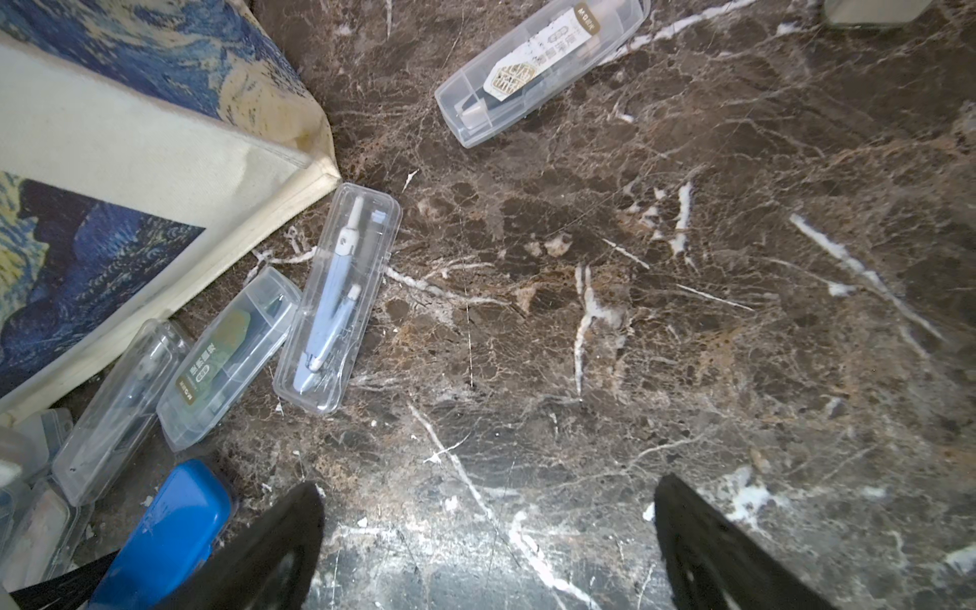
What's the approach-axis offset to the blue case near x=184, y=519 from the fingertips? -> about 7.6 cm
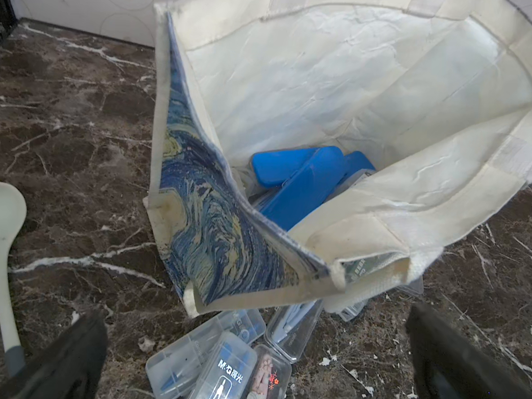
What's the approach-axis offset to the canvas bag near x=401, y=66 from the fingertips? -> about 32.5 cm
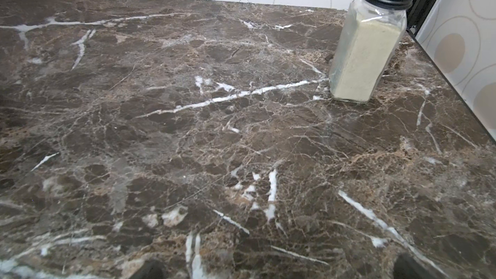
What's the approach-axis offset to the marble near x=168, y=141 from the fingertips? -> about 11.2 cm
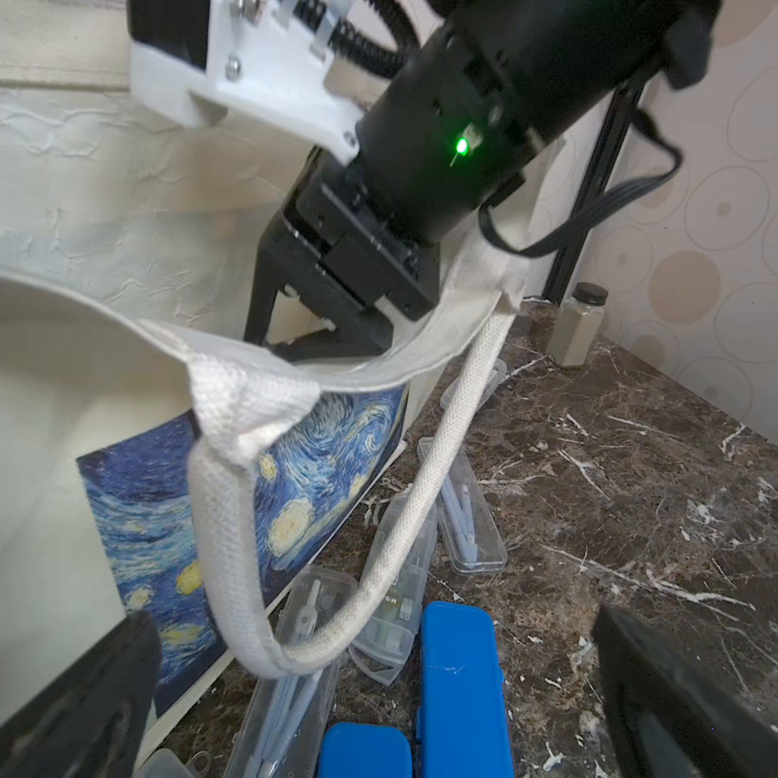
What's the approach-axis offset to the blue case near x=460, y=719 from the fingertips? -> about 8.3 cm
